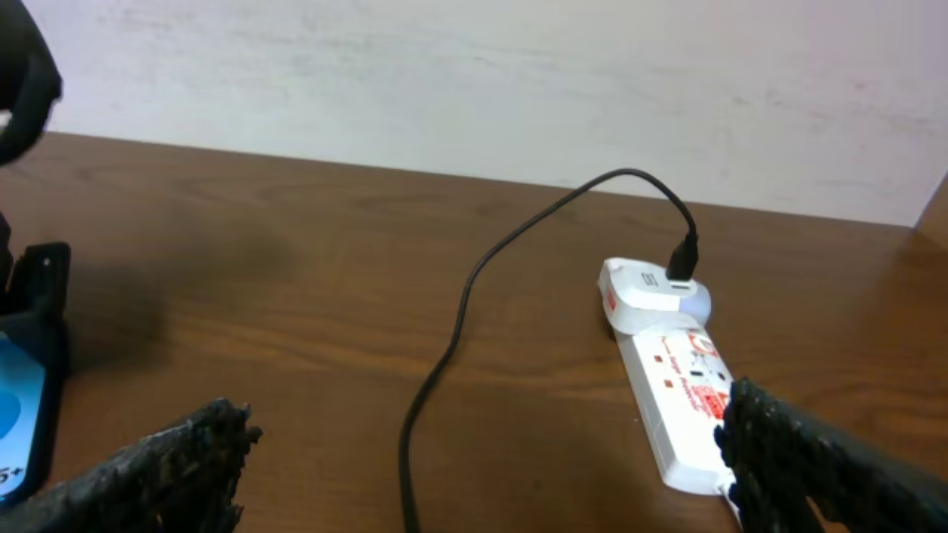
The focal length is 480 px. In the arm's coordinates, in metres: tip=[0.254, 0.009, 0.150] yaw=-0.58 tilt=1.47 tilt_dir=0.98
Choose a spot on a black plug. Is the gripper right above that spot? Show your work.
Black plug: pixel (683, 261)
Where the gripper would land: below the image
Error right in the image ≈ 0.172 m
Error up in the image ≈ 0.260 m
Image right, in the arm's axes = (cos(yaw), sin(yaw)) = (cos(-0.58), sin(-0.58)) = (0.836, -0.548)
Image up, in the arm's axes = (-sin(yaw), cos(yaw)) = (0.548, 0.836)
Move = error right × image right + error up × image up = 0.172 × (0.836, -0.548) + 0.260 × (0.548, 0.836) = (0.286, 0.123) m
Goal = tip + move = (0.254, 0.009) + (0.286, 0.123) = (0.540, 0.132) m
Distance to move = √(0.286² + 0.123²) = 0.311 m
Lined up (within 0.02 m)? 0.311 ≥ 0.02, so no
